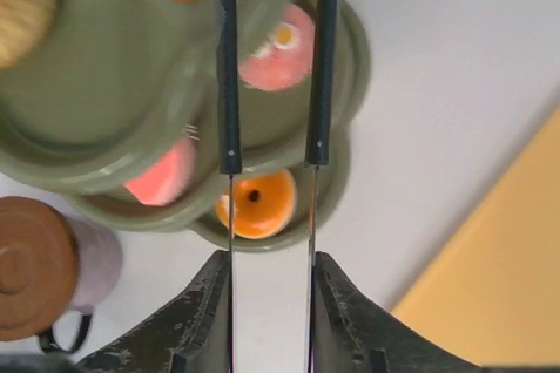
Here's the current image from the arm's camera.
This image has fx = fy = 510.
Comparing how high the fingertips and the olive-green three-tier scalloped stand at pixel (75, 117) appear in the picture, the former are lower.
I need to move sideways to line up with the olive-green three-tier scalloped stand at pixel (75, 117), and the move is 0.085 metres left.
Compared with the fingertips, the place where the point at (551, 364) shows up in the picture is lower.
